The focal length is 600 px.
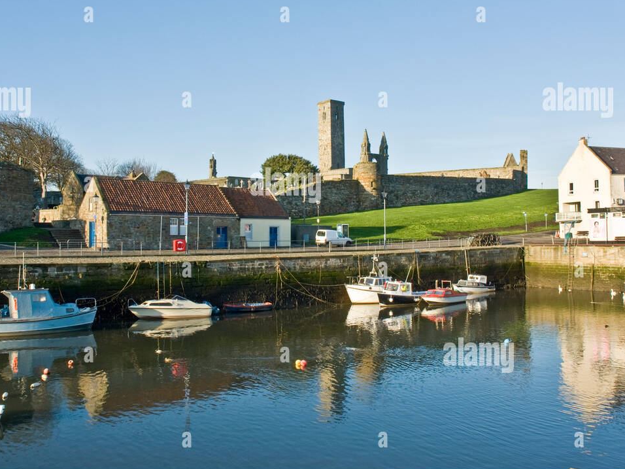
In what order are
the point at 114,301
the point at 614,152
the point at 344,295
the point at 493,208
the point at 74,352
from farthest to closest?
the point at 493,208, the point at 614,152, the point at 344,295, the point at 114,301, the point at 74,352

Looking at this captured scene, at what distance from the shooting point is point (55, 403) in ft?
54.8

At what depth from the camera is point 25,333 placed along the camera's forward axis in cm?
2562

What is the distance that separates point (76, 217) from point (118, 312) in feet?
58.2

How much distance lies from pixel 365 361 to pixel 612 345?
1044 cm

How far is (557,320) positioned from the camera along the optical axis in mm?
31394

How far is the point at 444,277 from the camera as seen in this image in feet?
140

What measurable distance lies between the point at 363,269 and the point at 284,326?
11022mm

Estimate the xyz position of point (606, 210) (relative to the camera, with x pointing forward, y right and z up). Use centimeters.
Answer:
(4751, 2285, 191)

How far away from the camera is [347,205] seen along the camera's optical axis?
69683 millimetres

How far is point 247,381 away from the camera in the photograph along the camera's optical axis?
764 inches

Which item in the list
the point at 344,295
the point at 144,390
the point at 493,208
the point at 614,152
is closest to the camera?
the point at 144,390

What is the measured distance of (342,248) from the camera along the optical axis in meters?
44.9

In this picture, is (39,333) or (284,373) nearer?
(284,373)

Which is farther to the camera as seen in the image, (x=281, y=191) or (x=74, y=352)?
(x=281, y=191)

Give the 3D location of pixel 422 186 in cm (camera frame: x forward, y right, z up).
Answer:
(7574, 1385, 603)

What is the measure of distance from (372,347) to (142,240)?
65.3 ft

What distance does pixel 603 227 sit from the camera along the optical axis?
154ft

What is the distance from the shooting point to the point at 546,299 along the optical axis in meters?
39.6

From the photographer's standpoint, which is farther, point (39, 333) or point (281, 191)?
point (281, 191)

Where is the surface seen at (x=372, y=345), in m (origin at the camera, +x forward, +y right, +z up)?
(25.06, 2.47, -4.58)

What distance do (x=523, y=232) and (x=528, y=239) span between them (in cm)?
521

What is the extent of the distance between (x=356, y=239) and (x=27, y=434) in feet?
130
